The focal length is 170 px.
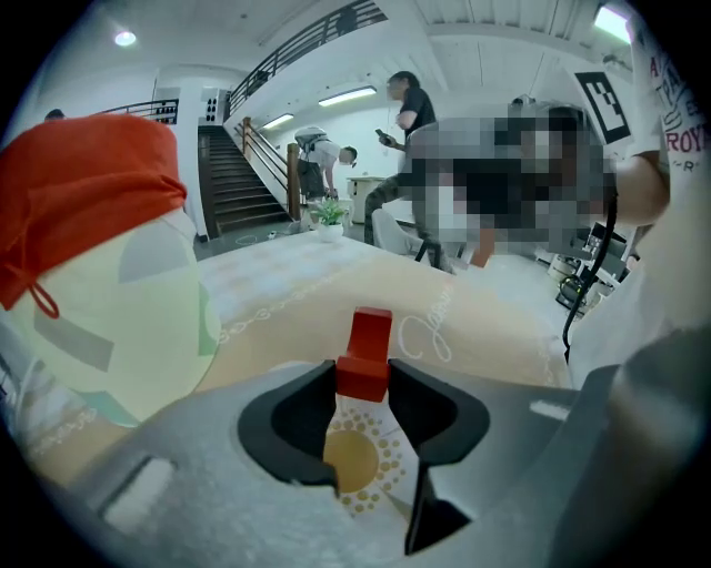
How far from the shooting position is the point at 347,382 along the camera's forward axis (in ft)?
0.294

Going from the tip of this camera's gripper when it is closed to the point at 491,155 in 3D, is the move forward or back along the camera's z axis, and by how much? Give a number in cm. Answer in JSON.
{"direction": "back", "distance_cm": 3.1}

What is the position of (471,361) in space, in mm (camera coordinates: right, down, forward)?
(116, 84, 142)

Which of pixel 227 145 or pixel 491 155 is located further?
pixel 227 145

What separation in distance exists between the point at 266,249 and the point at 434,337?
366 mm

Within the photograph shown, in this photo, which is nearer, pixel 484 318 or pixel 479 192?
pixel 479 192

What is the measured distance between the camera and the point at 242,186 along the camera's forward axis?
249.3 centimetres

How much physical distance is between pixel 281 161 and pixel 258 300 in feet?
11.572

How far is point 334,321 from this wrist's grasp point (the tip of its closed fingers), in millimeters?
81

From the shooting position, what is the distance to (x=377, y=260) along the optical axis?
335 mm

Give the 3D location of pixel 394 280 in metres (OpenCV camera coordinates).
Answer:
(0.061, 0.002, 0.272)

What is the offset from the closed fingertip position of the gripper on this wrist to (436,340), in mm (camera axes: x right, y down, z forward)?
(77, 13, 56)

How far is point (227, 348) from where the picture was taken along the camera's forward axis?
13.2 centimetres

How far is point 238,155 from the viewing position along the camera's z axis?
2776mm

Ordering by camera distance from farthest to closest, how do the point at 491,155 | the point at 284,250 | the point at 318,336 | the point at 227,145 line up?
1. the point at 227,145
2. the point at 284,250
3. the point at 318,336
4. the point at 491,155

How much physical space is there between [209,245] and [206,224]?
317mm

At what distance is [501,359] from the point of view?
0.458ft

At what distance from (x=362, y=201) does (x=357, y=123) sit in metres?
1.734

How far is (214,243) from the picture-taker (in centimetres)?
167.3

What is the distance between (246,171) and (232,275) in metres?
3.916

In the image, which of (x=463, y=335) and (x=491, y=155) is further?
(x=463, y=335)

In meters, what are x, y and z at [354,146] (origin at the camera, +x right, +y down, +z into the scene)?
(-0.061, -2.608, 2.793)

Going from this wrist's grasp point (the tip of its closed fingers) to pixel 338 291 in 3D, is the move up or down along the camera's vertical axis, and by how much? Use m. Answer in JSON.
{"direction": "up", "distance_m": 0.036}

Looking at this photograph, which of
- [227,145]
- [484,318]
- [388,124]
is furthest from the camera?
[227,145]

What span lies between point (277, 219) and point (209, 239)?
3.806 feet

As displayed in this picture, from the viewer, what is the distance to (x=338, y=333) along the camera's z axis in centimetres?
16.8

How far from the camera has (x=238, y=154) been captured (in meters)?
2.790
